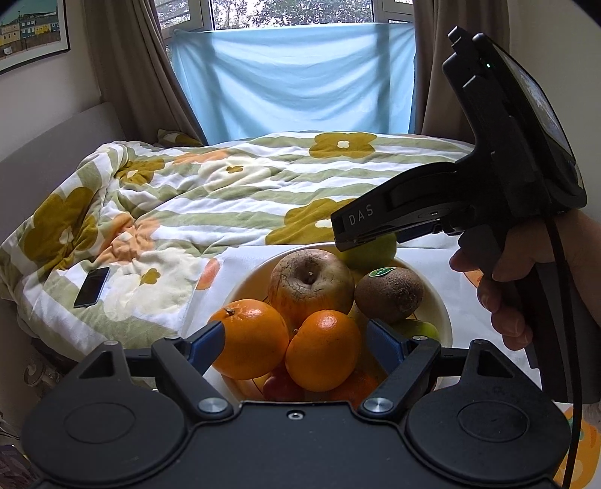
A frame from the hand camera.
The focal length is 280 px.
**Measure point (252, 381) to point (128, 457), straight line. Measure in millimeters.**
Approximately 168 mm

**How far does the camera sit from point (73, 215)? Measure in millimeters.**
Approximately 648 mm

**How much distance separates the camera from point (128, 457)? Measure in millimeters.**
Approximately 38 mm

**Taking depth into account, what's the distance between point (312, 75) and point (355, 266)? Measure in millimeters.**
Approximately 1392 mm

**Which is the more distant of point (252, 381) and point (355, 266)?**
Point (355, 266)

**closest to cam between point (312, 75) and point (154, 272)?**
Point (154, 272)

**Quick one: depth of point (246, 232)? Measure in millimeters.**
Approximately 712 mm

